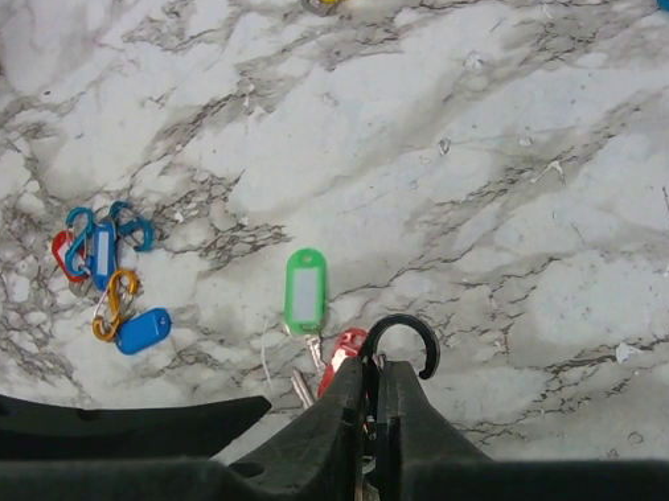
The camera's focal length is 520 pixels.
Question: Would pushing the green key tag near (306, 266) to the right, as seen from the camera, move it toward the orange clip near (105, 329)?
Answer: no

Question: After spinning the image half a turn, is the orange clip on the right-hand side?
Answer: yes

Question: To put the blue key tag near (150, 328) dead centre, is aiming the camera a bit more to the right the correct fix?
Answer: no

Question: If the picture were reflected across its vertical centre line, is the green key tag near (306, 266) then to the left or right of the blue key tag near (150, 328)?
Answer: left

